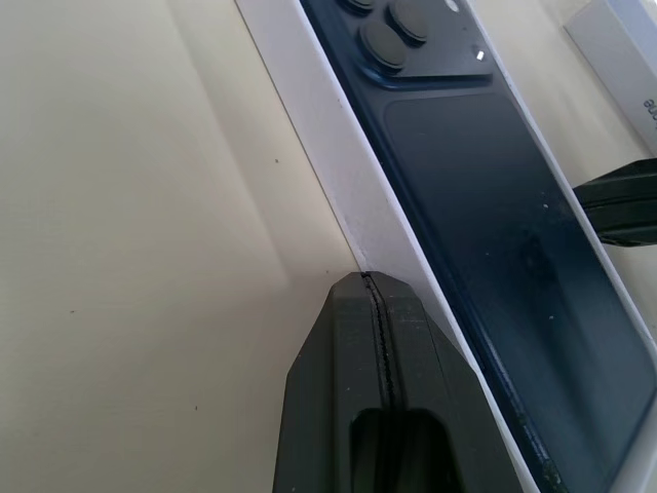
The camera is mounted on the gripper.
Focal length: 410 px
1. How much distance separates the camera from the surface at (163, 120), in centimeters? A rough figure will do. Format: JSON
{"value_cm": 10}
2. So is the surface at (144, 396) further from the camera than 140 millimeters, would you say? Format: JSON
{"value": false}
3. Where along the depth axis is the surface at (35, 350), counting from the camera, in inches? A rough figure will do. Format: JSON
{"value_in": 3}
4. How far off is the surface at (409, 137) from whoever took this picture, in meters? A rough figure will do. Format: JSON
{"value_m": 0.10}
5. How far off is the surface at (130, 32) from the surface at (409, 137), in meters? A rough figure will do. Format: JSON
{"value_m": 0.08}
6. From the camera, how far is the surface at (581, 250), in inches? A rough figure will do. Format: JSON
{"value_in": 5}
